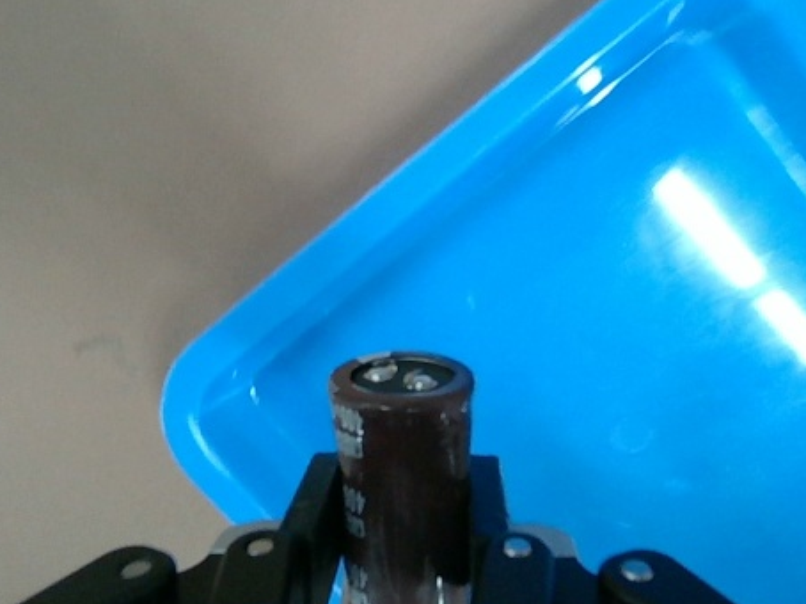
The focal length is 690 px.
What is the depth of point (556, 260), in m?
0.245
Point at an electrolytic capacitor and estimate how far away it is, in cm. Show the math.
Pixel: (403, 508)
Opposite edges: (345, 515), (469, 515)
Size in pixels = 469 - 345 = 124 px
Actual size: about 2.5 cm
Distance = focal length * actual size / size in pixels = 690 * 2.5 / 124 = 13.9 cm
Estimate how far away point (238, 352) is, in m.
0.229
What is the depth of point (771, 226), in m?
0.240
